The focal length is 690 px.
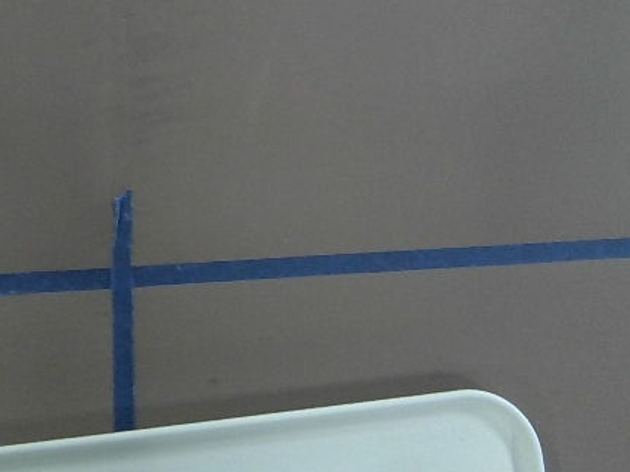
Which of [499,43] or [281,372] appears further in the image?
[499,43]

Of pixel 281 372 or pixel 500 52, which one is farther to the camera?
pixel 500 52

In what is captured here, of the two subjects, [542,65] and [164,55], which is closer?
[164,55]

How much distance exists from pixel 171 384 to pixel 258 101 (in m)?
0.142

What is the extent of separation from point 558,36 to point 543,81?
0.088 ft

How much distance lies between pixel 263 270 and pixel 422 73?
0.129 metres

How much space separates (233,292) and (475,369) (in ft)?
0.398

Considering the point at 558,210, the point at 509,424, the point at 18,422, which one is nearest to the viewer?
the point at 18,422

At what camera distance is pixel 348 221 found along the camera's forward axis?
33.5 cm

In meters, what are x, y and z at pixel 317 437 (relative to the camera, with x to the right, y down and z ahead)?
(0.001, 0.092, 0.319)

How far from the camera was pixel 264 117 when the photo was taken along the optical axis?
335mm

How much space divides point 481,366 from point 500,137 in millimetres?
114

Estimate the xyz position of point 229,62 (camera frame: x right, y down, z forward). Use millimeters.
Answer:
(-42, -86, 335)

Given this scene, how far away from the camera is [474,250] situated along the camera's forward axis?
343 millimetres

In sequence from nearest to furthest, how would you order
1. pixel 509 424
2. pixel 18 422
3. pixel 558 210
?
pixel 18 422, pixel 509 424, pixel 558 210

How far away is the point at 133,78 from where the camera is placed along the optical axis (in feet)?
1.072

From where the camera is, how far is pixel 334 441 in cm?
32.0

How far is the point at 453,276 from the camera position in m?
0.340

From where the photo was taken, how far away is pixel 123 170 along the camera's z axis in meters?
0.321

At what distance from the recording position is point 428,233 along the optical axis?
34.1 cm

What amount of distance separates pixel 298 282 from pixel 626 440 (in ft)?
0.575

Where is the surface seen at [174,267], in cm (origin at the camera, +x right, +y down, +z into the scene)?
(-6.6, 1.5, 32.0)

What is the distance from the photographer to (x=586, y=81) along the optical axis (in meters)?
0.363
